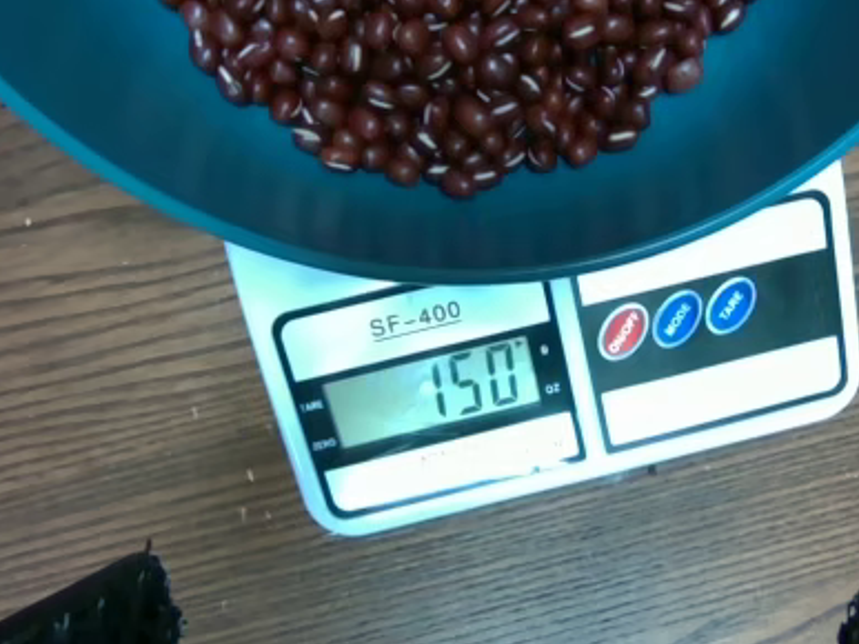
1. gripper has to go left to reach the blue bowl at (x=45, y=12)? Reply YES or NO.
YES
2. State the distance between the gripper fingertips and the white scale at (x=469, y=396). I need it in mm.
My estimate: 93 millimetres.
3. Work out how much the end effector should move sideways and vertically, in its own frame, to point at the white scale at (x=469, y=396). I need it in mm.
You'd move 15 millimetres left and 21 millimetres down.
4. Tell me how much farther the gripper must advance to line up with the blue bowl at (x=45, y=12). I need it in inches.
That'd be 1.9 inches.
